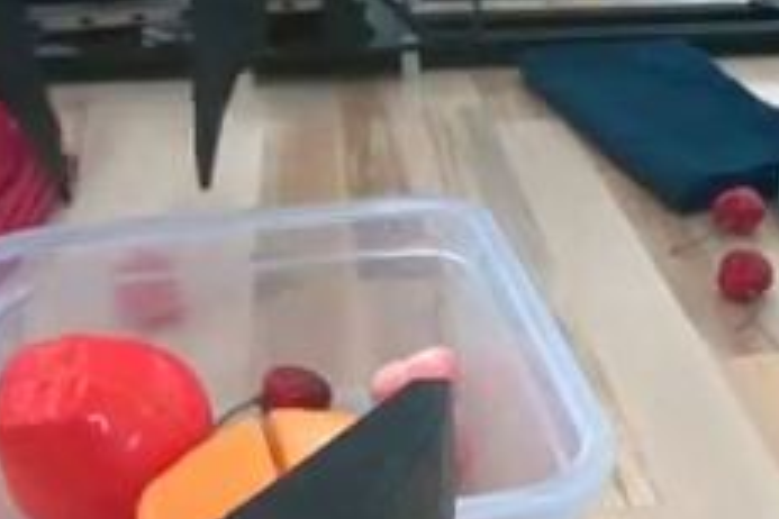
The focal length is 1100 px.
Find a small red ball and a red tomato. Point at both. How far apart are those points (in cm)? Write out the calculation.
Small red ball: pixel (743, 271), depth ≈ 46.1 cm
Red tomato: pixel (99, 402), depth ≈ 29.6 cm
Difference across the image ≈ 20.6 cm
Depth difference = 46.1 − 29.6 = 16.5 cm
Distance = √(difference across the image² + depth difference²) = √(20.6² + 16.5²) = 26.4 cm
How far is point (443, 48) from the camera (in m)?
0.741
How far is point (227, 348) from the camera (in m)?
0.399
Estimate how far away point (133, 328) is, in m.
0.363
